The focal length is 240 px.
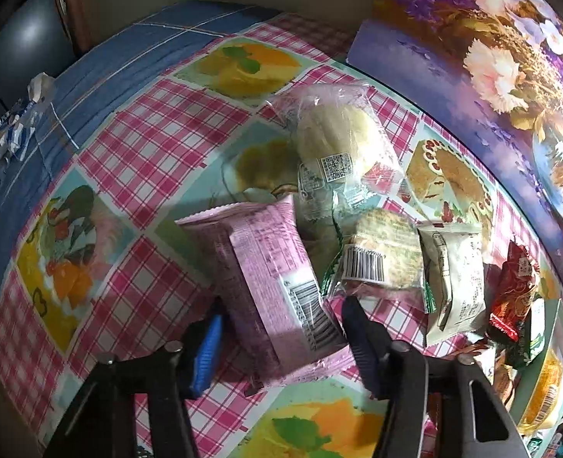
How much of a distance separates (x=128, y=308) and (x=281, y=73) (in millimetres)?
241

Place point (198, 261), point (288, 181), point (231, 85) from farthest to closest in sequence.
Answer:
point (231, 85) > point (288, 181) > point (198, 261)

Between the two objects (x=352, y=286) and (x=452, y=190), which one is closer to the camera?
(x=352, y=286)

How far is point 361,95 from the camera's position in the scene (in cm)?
14.2

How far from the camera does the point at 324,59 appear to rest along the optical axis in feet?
0.728

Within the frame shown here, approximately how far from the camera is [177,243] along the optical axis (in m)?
0.138

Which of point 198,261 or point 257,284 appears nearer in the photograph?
point 257,284

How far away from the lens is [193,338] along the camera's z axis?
0.079 meters

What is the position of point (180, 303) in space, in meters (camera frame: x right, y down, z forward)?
(-0.060, 0.043, 0.126)

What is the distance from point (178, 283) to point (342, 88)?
0.163 meters

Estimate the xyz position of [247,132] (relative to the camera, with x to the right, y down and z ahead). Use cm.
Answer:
(-2.6, -7.5, 17.1)

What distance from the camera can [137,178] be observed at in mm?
151

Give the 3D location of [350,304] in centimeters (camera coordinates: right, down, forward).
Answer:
(3.2, 3.5, 10.2)

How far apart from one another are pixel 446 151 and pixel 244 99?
0.669ft

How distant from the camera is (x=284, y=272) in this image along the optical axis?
0.335 ft

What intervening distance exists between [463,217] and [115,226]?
11.06 inches

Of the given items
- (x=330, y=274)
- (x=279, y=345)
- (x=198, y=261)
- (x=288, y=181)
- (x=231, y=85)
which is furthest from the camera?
(x=231, y=85)

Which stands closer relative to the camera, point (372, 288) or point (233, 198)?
point (372, 288)

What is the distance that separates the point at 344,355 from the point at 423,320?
0.076 meters

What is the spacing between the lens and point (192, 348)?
0.074 m

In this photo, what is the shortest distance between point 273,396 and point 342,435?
0.057 m

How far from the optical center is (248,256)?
4.06 inches

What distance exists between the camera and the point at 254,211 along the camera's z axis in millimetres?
117
